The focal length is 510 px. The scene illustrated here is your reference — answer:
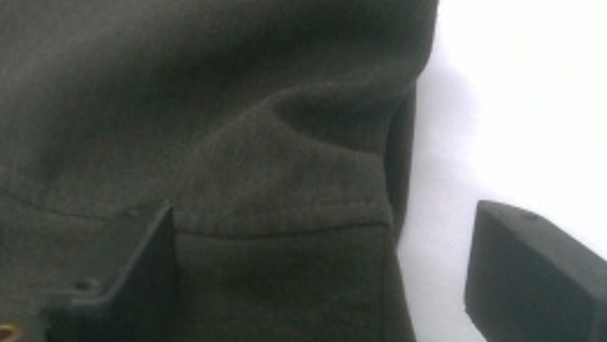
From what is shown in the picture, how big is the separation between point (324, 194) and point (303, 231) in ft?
0.036

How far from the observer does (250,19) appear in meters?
0.148

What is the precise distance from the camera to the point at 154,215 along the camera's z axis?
10.2cm

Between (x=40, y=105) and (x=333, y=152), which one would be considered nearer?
(x=333, y=152)

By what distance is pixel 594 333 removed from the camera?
0.073m

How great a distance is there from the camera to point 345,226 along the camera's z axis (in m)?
0.122

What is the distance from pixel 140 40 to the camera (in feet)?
0.509

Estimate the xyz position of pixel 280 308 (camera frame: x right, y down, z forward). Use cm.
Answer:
(-0.6, 3.6, 13.1)

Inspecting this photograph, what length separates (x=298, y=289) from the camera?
129mm

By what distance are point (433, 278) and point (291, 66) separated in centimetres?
8.3

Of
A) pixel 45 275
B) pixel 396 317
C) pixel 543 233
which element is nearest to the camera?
pixel 543 233

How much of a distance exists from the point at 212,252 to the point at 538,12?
6.76 inches

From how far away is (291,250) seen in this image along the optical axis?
4.98 inches

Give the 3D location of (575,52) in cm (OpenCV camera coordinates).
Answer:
(10.7, -4.6, 20.7)

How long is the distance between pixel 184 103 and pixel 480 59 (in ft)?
0.398

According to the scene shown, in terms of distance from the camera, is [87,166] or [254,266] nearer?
[254,266]

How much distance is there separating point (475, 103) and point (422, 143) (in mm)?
27

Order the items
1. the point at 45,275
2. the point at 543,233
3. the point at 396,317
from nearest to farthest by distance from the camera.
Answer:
the point at 543,233
the point at 396,317
the point at 45,275

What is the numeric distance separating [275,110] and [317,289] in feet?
0.158

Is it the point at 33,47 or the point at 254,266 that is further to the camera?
the point at 33,47

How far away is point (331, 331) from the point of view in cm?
12.3

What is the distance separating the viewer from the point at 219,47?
0.498 feet

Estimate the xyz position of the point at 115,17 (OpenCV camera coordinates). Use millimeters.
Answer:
(-61, -50, 164)
